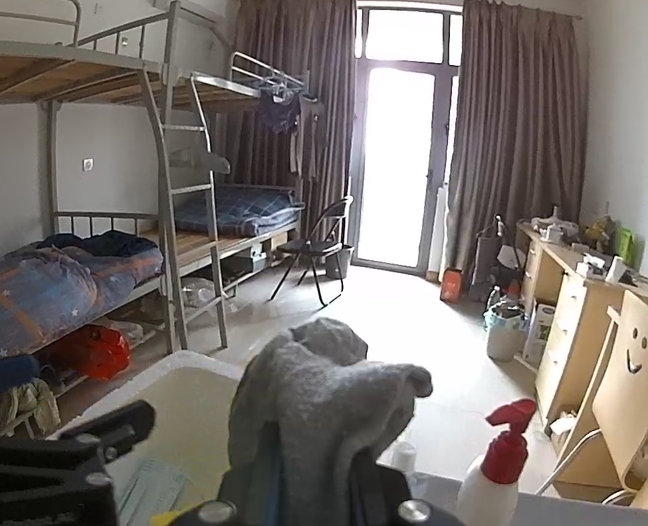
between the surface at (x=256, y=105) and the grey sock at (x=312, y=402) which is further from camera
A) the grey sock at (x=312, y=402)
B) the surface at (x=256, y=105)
B)
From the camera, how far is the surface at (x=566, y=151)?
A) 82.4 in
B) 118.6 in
B)
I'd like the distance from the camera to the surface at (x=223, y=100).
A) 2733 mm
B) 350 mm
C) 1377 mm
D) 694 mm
A)
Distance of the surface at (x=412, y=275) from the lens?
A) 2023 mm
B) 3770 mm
B)
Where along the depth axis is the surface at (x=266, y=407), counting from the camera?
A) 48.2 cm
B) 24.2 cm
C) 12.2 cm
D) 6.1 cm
C)
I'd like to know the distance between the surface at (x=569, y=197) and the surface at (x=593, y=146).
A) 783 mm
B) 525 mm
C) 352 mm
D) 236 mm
B)
